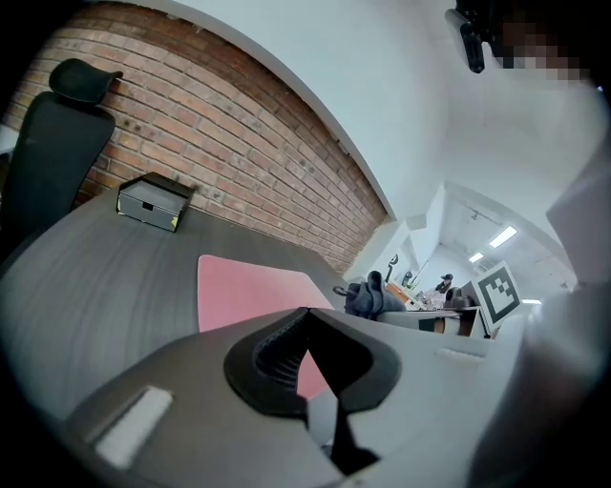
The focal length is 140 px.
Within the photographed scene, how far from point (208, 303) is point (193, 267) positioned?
0.371 ft

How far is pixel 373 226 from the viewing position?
1404 millimetres

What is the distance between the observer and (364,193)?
1.073 meters

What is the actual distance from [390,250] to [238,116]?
1710 mm

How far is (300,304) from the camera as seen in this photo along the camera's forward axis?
0.431 meters

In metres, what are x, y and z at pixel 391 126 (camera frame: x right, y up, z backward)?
(0.531, 0.731, -0.684)

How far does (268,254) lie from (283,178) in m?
0.388

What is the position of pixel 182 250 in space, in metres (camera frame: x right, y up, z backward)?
(-0.333, -0.023, -0.313)

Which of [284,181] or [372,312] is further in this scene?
[284,181]

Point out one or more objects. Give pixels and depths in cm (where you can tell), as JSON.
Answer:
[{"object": "cloth", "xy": [368, 297], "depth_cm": 16.9}, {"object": "small dark box", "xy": [154, 202]}, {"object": "black office chair", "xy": [57, 143]}]

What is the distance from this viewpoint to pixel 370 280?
0.625ft

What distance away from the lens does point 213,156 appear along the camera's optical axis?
18.92 inches

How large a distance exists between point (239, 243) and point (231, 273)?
0.197 meters

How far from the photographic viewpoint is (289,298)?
426 millimetres

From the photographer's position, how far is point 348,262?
1.499 meters

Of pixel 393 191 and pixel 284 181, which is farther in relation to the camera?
pixel 393 191

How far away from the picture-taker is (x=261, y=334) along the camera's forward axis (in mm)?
66

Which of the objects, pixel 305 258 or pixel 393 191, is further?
pixel 393 191
